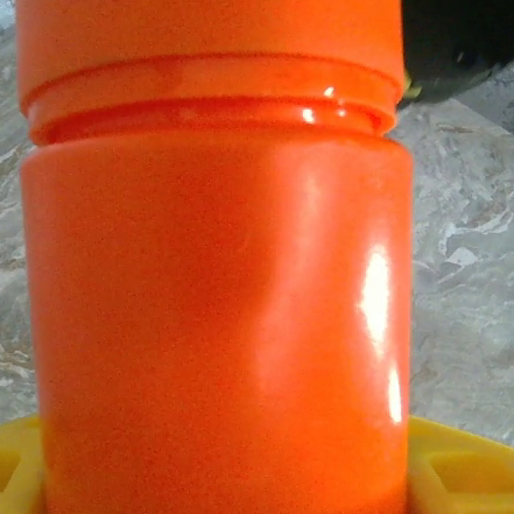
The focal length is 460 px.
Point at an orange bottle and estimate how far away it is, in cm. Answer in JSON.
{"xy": [218, 188], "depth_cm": 4.8}
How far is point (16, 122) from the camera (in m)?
0.424
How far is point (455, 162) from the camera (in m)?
0.516
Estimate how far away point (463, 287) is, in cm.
43.1
